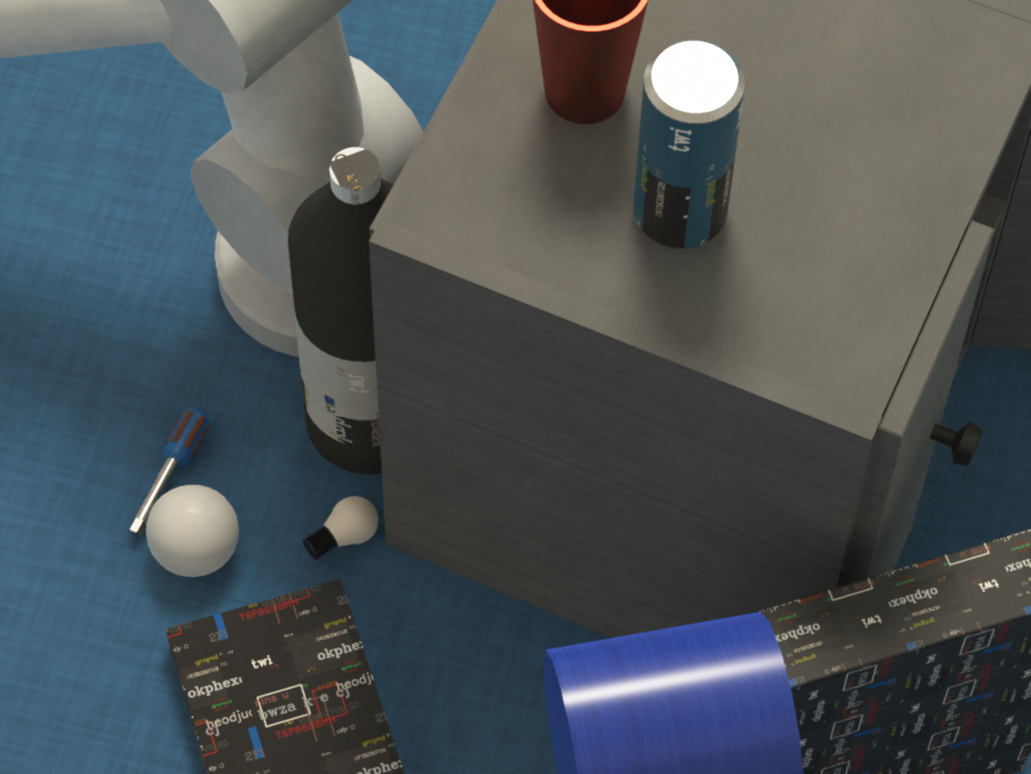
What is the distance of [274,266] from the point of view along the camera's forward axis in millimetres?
2052

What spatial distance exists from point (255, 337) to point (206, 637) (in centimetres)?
23.8

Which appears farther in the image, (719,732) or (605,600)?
(605,600)

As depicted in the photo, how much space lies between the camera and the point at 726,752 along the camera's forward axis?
1.553 m

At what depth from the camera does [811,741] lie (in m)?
1.821

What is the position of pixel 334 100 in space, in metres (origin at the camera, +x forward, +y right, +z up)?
(1.963, -0.114, 0.181)

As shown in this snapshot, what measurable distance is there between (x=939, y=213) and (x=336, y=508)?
50.3 cm

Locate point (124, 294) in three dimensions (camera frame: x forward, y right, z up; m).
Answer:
(2.161, -0.272, 0.064)

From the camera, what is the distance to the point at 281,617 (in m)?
2.011

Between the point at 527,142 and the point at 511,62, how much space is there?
0.056 meters

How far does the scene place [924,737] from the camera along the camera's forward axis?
1.880 meters

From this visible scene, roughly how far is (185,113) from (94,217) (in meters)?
0.106

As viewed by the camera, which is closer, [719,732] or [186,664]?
[719,732]

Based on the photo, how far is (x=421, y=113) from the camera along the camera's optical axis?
7.338 ft

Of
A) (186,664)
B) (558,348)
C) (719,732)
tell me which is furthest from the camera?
(186,664)

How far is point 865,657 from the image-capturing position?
1.743 metres

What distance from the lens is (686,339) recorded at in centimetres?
170.6
